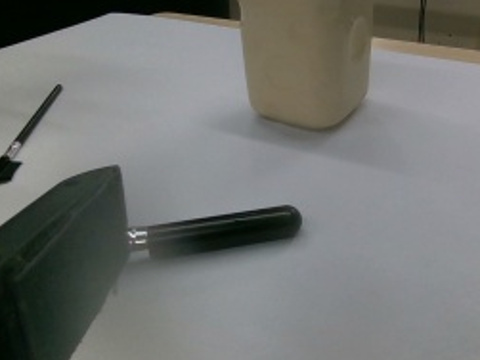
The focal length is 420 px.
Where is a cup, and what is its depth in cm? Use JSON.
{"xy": [308, 39], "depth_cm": 27.2}
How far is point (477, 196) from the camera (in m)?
0.242
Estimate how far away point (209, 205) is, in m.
0.250
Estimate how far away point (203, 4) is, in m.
1.365
